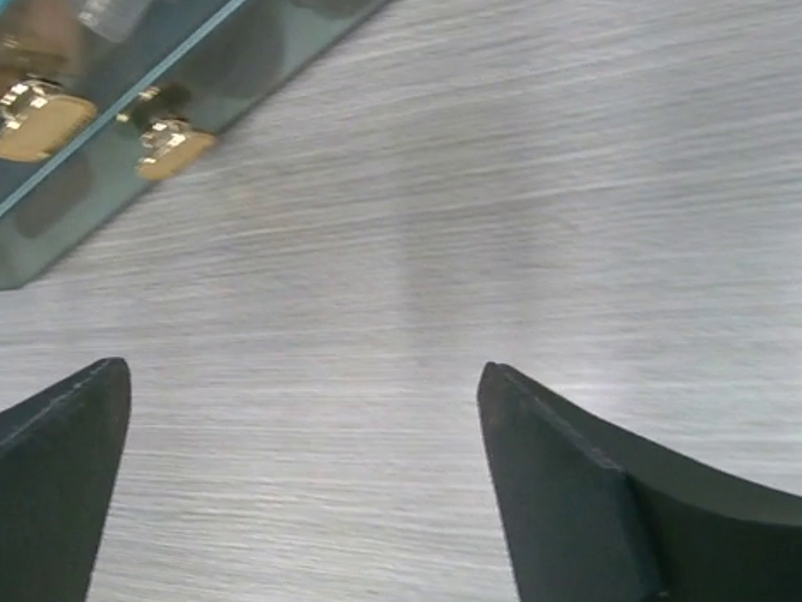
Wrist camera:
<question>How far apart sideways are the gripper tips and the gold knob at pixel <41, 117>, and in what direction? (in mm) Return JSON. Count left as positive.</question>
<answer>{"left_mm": 95}</answer>
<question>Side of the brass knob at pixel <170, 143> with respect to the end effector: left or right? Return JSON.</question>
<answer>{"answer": "left"}</answer>
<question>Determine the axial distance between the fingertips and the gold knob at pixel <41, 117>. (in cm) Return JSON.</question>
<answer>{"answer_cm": 12.2}</answer>
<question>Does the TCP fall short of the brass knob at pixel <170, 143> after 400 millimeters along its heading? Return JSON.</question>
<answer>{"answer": false}</answer>
